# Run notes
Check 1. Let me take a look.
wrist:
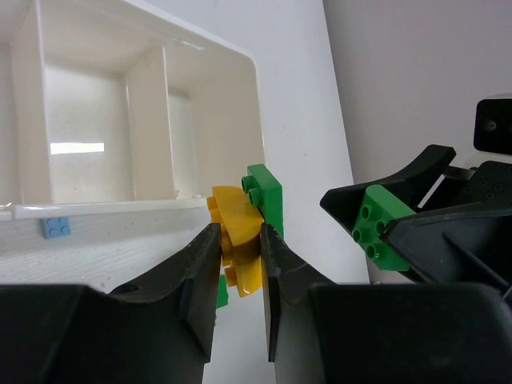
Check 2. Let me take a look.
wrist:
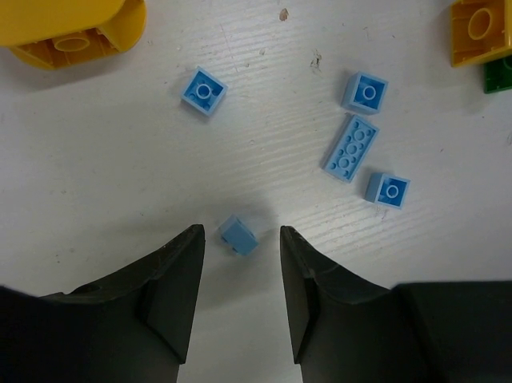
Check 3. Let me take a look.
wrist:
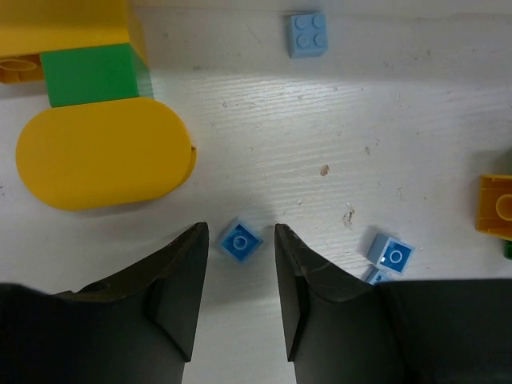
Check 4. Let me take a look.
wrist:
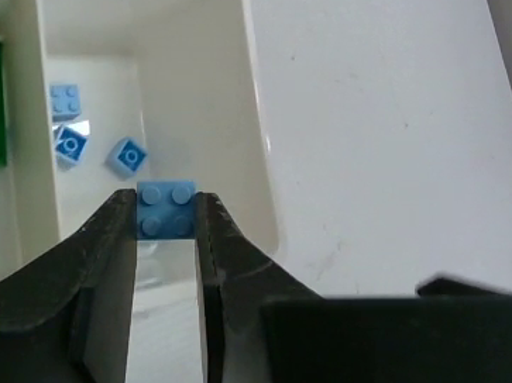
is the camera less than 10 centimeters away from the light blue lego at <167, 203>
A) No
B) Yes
A) No
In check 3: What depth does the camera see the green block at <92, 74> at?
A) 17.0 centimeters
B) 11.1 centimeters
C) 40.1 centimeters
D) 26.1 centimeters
B) 11.1 centimeters
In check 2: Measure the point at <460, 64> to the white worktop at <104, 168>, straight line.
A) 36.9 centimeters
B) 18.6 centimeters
B) 18.6 centimeters
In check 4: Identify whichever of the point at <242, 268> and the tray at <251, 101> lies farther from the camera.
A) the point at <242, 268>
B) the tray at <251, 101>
B) the tray at <251, 101>
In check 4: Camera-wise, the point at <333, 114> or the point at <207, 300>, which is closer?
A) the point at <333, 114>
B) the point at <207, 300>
B) the point at <207, 300>
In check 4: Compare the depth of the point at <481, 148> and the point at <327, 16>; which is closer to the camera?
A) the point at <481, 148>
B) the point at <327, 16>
B) the point at <327, 16>
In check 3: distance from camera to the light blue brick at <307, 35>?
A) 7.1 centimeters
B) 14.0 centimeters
B) 14.0 centimeters
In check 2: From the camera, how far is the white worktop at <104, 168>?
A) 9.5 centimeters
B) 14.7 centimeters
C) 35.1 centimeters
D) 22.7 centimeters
B) 14.7 centimeters
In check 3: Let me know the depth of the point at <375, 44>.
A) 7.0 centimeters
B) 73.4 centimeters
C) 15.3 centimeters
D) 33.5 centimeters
C) 15.3 centimeters
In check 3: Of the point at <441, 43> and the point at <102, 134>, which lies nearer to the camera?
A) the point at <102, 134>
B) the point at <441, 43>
A) the point at <102, 134>
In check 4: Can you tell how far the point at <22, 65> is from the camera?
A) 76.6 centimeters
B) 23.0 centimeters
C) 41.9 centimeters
B) 23.0 centimeters
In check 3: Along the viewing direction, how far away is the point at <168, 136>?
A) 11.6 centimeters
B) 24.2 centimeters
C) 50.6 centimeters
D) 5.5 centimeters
A) 11.6 centimeters
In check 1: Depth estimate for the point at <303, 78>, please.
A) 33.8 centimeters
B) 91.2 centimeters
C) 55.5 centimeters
C) 55.5 centimeters
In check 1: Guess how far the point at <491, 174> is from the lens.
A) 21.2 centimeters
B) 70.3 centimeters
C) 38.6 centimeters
A) 21.2 centimeters
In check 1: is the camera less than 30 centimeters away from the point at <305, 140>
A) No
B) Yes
A) No
